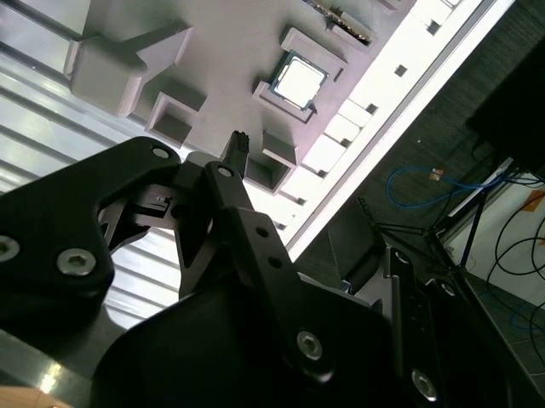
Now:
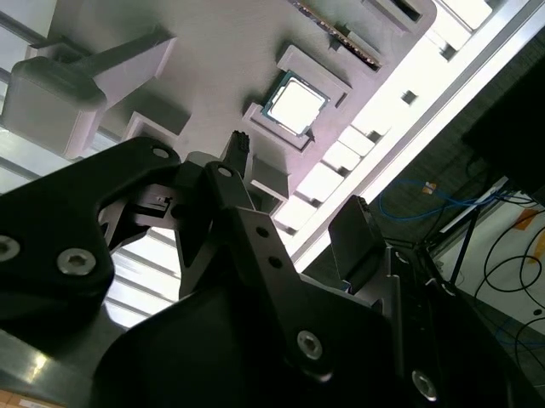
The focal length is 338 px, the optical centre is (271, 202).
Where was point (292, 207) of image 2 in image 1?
[300, 177]
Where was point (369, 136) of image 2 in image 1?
[366, 108]
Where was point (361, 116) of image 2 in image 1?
[357, 90]
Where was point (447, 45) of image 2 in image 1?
[431, 21]
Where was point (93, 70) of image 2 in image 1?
[134, 47]
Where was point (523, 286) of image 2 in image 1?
[535, 268]
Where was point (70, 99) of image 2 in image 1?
[123, 66]
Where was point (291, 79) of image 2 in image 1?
[294, 58]
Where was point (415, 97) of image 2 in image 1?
[405, 70]
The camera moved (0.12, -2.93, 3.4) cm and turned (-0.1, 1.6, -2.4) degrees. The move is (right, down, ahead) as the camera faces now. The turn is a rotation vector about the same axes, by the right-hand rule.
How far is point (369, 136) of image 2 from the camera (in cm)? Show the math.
Same point in image 1: (366, 108)
Lens distortion: small
Without the rotation = (366, 108) rotated by (0.1, -1.6, 2.4) degrees = (360, 112)
Disparity in y = 112 - 136 = -24 px
Pixels from centre = 112 - 202 = -90 px
Depth = (focal length * move down - pixels from centre * move ahead) / disparity = (338 * (-2.93) - (-90) * 3.4) / (-24) = (-990.34 - (-306)) / (-24) = -684.34 / (-24) = 28.5 cm
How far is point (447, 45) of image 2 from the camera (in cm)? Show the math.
Same point in image 1: (431, 21)
Lens distortion: small
Without the rotation = (431, 21) rotated by (0.1, -1.6, 2.4) degrees = (427, 29)
Disparity in x = 427 - 447 = -20 px
Pixels from centre = 427 - 271 = 156 px
Depth = (focal length * move right - pixels from centre * move ahead) / disparity = (338 * 0.12 - 156 * 3.4) / (-20) = (40.56 - 530.4) / (-20) = -489.84 / (-20) = 24.5 cm
